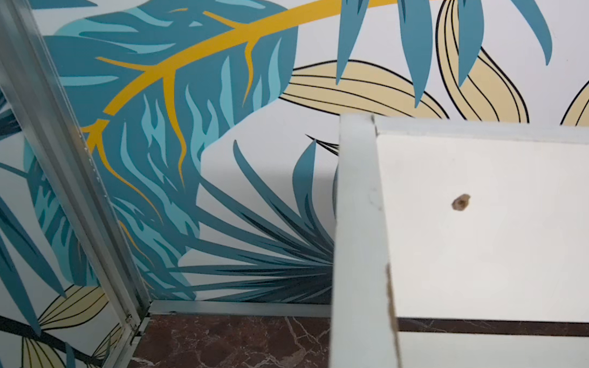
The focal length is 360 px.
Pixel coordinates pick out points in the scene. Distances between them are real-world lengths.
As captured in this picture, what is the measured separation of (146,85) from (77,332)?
0.952 feet

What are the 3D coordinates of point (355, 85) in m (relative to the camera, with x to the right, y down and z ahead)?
(0.063, -0.090, 0.368)

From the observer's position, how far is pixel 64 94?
410 mm

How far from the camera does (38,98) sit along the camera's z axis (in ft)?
1.246

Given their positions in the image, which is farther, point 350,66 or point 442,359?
point 350,66

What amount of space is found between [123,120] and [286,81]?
17.7cm

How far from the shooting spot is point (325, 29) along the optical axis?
0.347 metres

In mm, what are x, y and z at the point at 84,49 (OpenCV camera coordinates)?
(-189, -114, 386)

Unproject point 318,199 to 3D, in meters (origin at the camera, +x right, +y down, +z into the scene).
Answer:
(0.032, 0.019, 0.438)

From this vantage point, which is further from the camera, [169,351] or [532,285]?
[169,351]

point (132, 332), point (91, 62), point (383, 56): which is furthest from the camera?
point (132, 332)

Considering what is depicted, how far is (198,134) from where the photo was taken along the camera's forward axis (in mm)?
415

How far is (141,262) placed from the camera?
1.713 ft

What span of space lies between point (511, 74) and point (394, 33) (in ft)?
0.406

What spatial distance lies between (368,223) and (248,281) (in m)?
0.466

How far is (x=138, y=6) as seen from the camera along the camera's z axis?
361mm

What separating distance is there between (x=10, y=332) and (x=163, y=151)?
214 mm

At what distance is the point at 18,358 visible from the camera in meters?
0.383

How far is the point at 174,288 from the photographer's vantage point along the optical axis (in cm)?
54.2

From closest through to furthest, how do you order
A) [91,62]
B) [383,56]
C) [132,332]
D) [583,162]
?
[583,162] → [383,56] → [91,62] → [132,332]

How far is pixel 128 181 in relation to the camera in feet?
1.500

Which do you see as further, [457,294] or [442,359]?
[442,359]

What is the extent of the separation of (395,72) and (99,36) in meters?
0.276
